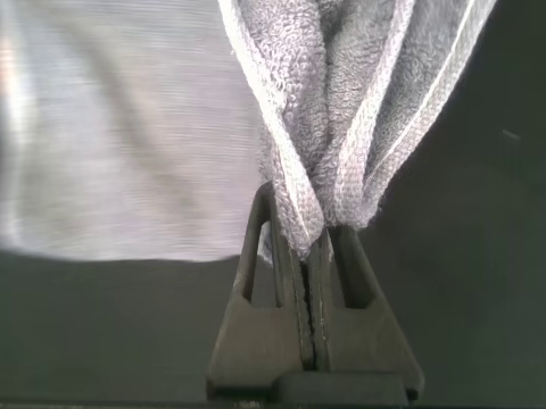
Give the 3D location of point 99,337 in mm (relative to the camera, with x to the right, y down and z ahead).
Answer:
(-106, 82, 220)

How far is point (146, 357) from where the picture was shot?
0.732 feet

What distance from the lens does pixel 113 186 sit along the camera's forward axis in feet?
0.69

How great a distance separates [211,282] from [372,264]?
0.332ft

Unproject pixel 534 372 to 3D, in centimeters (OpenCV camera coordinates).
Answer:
(17.6, 11.3, 24.9)

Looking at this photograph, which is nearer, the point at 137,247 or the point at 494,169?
the point at 137,247

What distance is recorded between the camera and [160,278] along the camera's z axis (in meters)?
0.22

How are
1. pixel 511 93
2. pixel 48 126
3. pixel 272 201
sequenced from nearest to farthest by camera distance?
pixel 272 201 → pixel 48 126 → pixel 511 93

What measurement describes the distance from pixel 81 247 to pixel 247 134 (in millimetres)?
116

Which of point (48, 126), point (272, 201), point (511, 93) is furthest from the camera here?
point (511, 93)

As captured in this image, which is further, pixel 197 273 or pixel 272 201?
pixel 197 273

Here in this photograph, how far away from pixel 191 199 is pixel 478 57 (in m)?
0.20

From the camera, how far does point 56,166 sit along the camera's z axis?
0.21 m

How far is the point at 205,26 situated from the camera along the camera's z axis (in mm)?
209

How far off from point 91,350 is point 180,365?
55 millimetres

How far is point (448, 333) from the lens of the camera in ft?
0.79

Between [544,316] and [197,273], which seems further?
[544,316]

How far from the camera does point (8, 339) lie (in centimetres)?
21.6

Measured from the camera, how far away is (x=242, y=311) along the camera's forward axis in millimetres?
86

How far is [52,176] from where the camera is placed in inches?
8.12

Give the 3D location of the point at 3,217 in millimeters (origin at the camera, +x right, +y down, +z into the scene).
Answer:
(-154, 7, 205)

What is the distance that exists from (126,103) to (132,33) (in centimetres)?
4.0

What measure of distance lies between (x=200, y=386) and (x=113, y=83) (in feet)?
0.62
